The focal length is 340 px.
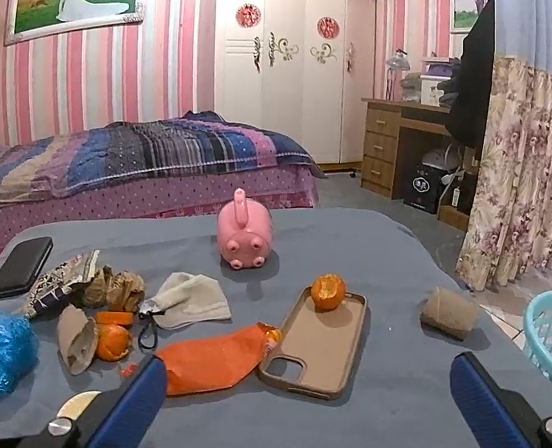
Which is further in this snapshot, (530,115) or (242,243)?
(530,115)

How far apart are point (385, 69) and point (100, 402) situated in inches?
134.39

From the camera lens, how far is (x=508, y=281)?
4.272 ft

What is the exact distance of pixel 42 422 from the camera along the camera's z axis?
0.200 metres

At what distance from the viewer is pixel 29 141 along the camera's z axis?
8.070 ft

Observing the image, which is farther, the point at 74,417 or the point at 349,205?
the point at 349,205

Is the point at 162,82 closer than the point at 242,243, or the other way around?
the point at 242,243

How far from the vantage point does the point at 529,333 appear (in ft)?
0.942

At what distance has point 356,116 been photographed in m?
3.136

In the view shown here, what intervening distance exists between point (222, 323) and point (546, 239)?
62.97 inches

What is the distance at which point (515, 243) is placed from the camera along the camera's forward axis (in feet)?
3.746

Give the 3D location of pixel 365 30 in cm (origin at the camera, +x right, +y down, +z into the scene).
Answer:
(81.9, -191.6, 287.7)

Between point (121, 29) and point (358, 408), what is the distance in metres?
3.332

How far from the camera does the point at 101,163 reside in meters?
1.176

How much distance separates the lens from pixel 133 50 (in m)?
2.640

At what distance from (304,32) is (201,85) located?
1030 millimetres

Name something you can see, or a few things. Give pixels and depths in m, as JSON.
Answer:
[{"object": "curtain", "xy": [523, 191], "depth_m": 1.063}, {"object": "orange bag", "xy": [217, 362], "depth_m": 0.264}, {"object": "peeled orange", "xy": [329, 291], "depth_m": 0.345}, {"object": "brown phone case", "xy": [317, 343], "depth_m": 0.308}]

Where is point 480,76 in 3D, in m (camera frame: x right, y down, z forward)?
(1.018, -0.792, 1.415)
